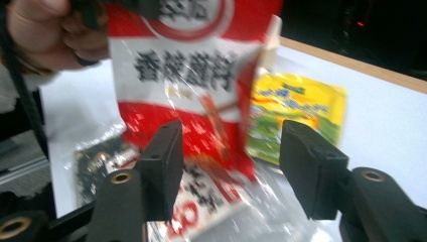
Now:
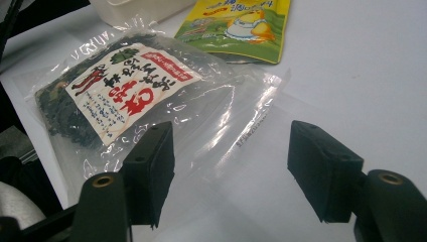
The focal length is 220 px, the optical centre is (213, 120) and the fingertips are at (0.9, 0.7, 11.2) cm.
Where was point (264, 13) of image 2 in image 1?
[318, 122]
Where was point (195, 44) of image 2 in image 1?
[244, 144]
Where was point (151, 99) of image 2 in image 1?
[196, 221]
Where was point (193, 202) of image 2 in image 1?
out of view
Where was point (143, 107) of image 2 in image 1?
[186, 231]
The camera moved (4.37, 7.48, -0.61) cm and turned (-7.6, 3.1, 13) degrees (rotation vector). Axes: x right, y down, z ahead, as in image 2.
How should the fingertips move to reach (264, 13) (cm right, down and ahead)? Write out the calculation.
In image 1: (318, 122)
Lens distortion: small
With the camera's turn undone = (318, 122) rotated by (7.6, -3.1, -13) degrees = (300, 71)
Disparity in y = 71 - 13 = 58 px
Pixels from centre = 71 - 120 = -49 px
Depth = (focal length · move down - pixels from centre · move ahead) / disparity = (220 · 7.48 - (-49) · (-0.61)) / 58 = (1645.6 - 29.89) / 58 = 1615.71 / 58 = 27.9 cm
Right of the camera ≈ 6.6 cm
Down from the camera ≈ -13.7 cm
From the fingertips = (right, down, depth) - fingertips = (6.6, -13.7, 27.9) - (0.9, 0.7, 11.2) = (5.7, -14.4, 16.7) cm
Between the fingers? no
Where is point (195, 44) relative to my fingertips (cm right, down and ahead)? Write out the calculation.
In image 1: (244, 144)
Lens distortion: small
With the camera's turn undone = (244, 144) rotated by (7.6, -3.1, -13) degrees = (233, 109)
Disparity in y = 109 - 44 = 65 px
Pixels from centre = 109 - 120 = -11 px
Depth = (focal length · move down - pixels from centre · move ahead) / disparity = (220 · 7.48 - (-11) · (-0.61)) / 65 = (1645.6 - 6.71) / 65 = 1638.89 / 65 = 25.2 cm
Right of the camera = (x - centre x) · depth / focal length = (195 - 213) · 25.2 / 220 = -2.1 cm
Down from the camera = (y - centre y) · depth / focal length = (44 - 120) · 25.2 / 220 = -8.7 cm
From the fingertips = (right, down, depth) - fingertips = (-2.1, -8.7, 25.2) - (0.9, 0.7, 11.2) = (-3.0, -9.4, 14.0) cm
Between the fingers? no
